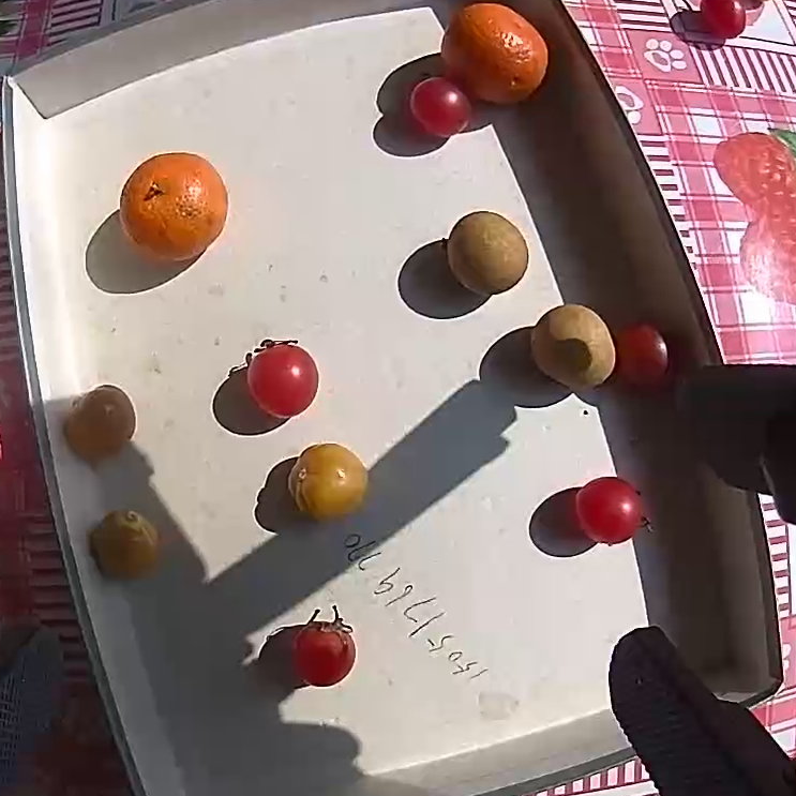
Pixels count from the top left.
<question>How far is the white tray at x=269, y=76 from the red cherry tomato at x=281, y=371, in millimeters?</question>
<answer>127 mm.</answer>
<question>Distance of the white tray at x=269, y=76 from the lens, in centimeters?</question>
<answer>23.3 cm.</answer>
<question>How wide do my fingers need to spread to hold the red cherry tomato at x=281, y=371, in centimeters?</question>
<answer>2.2 cm.</answer>
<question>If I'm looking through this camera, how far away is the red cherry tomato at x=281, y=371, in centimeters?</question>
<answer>20.1 cm.</answer>
